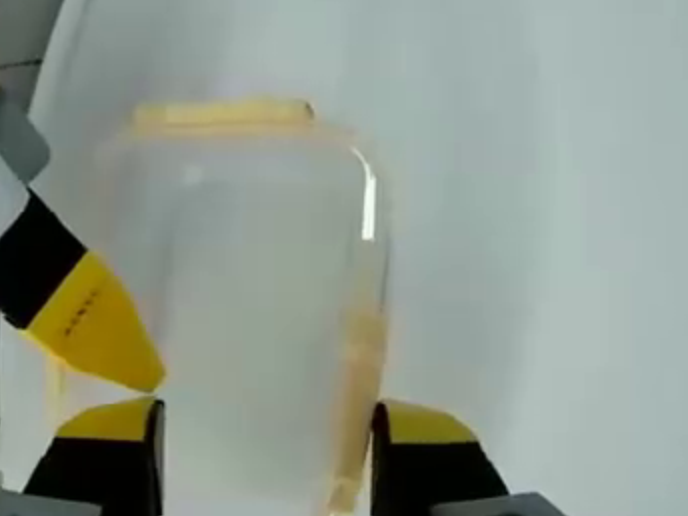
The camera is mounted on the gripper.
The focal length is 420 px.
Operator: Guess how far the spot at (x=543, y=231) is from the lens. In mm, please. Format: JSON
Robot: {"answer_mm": 181}
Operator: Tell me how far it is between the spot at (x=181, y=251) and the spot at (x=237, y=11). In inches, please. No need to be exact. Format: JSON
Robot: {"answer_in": 6}
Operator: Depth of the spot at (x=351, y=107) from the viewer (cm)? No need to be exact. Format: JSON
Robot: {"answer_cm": 20}
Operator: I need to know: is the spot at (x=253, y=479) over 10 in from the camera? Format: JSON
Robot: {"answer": false}
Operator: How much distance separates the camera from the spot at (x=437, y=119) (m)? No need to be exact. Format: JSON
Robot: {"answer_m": 0.19}
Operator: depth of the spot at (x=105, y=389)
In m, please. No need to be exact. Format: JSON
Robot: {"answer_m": 0.21}
